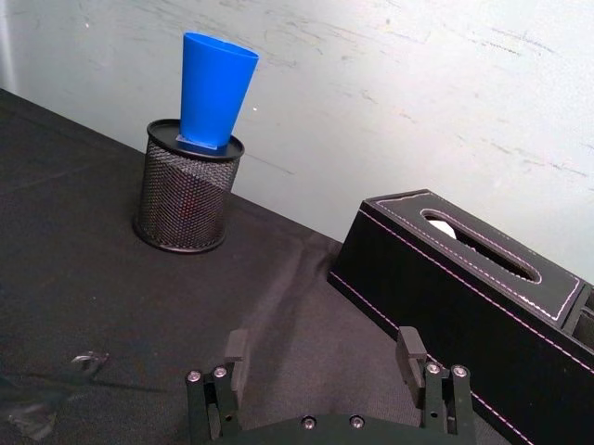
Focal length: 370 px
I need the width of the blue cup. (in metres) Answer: 0.051 m.
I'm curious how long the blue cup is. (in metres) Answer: 0.094 m.
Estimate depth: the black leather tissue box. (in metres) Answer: 0.253 m.
